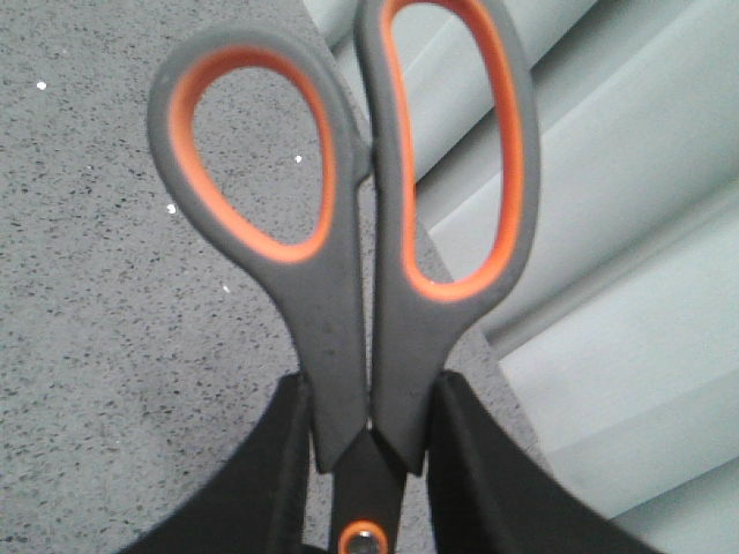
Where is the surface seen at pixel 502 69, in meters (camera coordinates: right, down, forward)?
(0.025, -0.038, 0.109)

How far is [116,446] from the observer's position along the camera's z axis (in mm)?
225

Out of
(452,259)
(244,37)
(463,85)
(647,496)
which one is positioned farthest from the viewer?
(452,259)

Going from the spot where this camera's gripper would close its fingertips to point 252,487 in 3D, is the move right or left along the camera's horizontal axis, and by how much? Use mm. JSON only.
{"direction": "left", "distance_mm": 17}

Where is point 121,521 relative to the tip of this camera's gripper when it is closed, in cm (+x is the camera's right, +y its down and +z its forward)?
(-9.5, 6.4, 9.6)

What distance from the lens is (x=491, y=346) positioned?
44.1cm

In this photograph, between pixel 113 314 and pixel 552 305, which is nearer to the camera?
pixel 113 314

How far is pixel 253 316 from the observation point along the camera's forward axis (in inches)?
11.76

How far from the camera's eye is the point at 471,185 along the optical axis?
1.442ft

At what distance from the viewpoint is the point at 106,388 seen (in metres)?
0.23

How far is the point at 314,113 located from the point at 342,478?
7.1 centimetres

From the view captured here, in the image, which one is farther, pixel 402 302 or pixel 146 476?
pixel 146 476

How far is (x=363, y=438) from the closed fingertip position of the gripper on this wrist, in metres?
0.007

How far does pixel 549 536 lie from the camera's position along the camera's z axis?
2.44 inches

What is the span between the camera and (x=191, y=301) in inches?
11.03

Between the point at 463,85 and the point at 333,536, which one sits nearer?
the point at 333,536

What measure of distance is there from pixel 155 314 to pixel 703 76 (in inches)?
12.35

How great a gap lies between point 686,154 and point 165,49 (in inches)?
12.85

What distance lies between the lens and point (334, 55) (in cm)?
52.9

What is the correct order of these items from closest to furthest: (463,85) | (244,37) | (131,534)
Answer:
(244,37), (131,534), (463,85)

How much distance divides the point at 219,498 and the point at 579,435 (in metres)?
0.35

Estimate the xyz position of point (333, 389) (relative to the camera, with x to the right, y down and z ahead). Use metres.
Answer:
(-0.008, 0.024, 0.109)

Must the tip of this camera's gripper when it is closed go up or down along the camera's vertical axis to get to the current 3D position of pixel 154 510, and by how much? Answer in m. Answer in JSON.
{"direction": "down", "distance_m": 0.064}

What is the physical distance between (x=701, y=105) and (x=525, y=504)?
1.065 feet

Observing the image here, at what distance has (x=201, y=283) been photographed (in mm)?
289

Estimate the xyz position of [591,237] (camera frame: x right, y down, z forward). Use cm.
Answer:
(14.5, -1.9, 37.9)

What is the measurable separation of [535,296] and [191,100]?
344 millimetres
